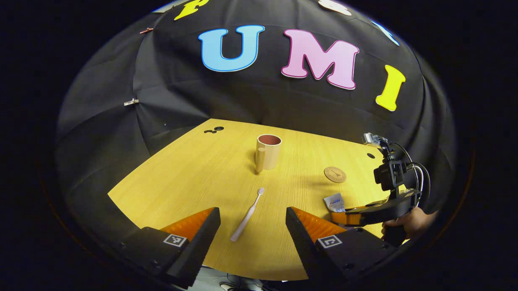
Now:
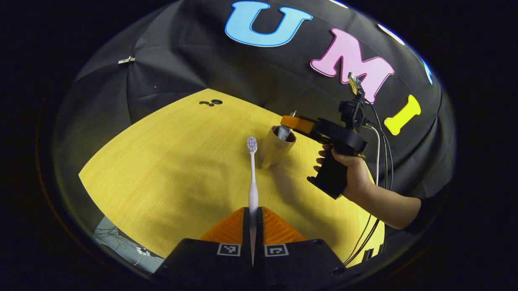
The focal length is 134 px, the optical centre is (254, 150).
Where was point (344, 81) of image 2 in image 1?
[317, 77]
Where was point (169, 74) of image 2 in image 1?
[173, 112]
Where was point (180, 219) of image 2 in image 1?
[191, 218]
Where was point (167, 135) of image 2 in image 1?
[180, 160]
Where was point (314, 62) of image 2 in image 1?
[284, 69]
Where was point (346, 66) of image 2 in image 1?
[313, 62]
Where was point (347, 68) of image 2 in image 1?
[314, 63]
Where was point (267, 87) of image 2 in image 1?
[256, 105]
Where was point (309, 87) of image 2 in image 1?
[291, 94]
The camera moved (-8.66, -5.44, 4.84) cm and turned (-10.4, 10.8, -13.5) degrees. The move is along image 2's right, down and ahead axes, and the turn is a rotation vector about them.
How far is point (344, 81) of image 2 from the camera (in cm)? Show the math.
Match in image 1: (317, 77)
Lens distortion: too large to triangulate
Estimated depth ≈ 38.3 cm
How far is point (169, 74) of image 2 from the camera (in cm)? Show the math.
Match in image 1: (173, 112)
Lens distortion: too large to triangulate
Estimated depth ≈ 45.3 cm
